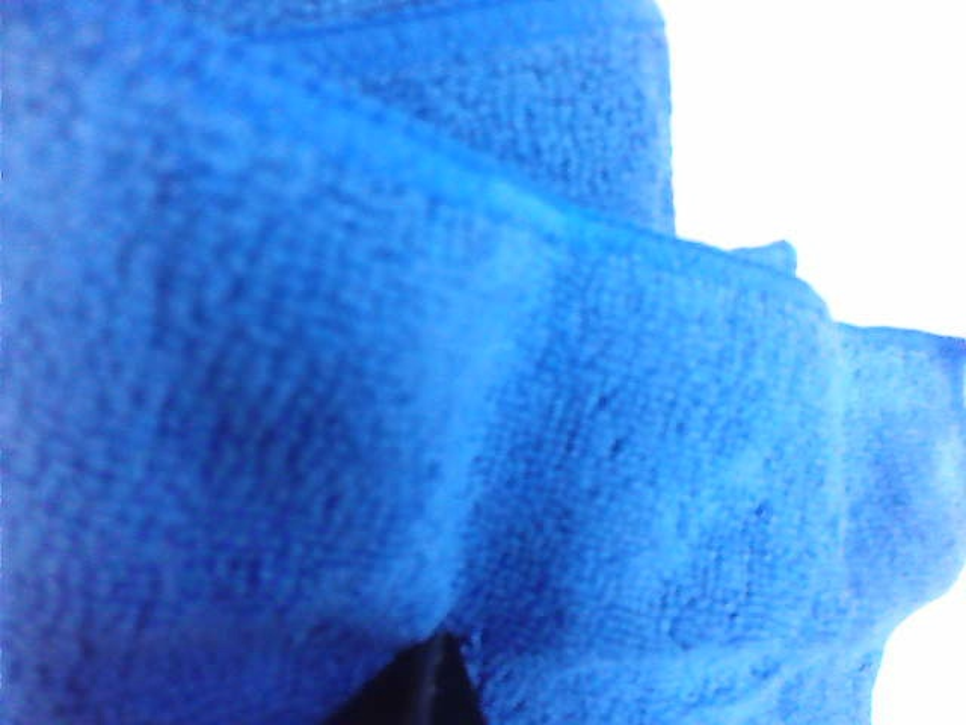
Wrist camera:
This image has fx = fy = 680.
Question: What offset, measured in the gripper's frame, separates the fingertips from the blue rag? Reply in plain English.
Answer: The move is 0.4 cm left, 4.2 cm up and 0.1 cm forward.

